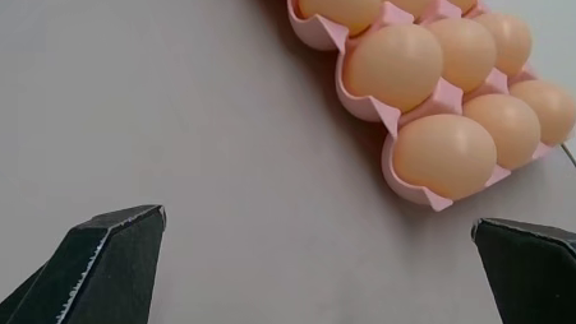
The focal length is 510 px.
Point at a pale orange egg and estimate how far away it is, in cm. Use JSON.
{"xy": [392, 68], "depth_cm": 22.3}
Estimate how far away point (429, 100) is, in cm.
23.3
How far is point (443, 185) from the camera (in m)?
0.213
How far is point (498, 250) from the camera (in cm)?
9.3
